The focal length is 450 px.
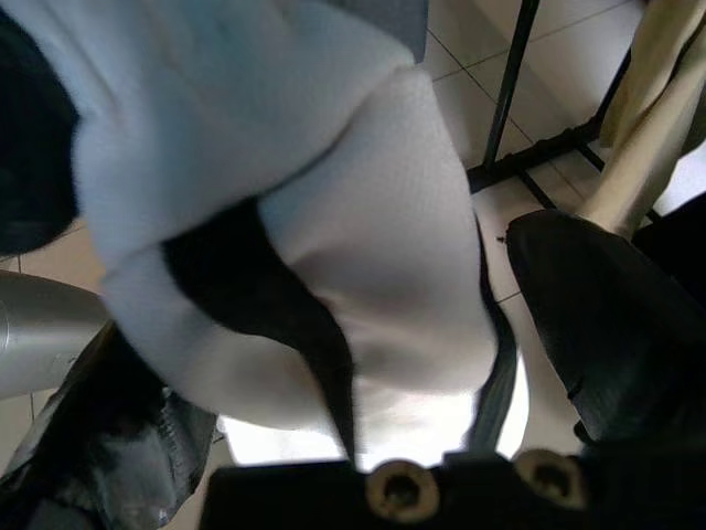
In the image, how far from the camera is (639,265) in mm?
73

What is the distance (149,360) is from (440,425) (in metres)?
0.059

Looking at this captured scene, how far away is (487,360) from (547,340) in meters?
0.014

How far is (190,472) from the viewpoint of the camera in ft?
0.238

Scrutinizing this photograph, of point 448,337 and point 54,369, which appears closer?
point 448,337

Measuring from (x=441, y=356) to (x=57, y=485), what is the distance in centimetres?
6.5

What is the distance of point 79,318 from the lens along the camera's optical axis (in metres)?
0.361

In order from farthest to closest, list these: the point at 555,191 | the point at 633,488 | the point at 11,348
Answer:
the point at 555,191 > the point at 11,348 > the point at 633,488

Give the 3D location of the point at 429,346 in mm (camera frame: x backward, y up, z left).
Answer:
(-79, -15, -13)

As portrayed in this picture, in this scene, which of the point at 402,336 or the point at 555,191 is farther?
the point at 555,191

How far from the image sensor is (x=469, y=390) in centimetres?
8.8

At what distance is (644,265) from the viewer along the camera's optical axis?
0.074m

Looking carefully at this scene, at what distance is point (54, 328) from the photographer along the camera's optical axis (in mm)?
336

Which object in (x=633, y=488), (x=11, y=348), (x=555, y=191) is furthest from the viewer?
(x=555, y=191)

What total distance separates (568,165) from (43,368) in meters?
0.933

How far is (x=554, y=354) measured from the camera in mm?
87

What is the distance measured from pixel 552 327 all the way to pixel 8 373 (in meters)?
0.366

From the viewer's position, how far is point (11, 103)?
6.6 cm

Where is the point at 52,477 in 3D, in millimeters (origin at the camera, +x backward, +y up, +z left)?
(-69, -33, 47)

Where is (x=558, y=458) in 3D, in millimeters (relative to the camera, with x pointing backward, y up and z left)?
(-60, -27, -28)

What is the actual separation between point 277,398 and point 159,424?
1.8 centimetres

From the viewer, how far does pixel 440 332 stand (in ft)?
0.257

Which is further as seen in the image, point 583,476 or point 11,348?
point 11,348
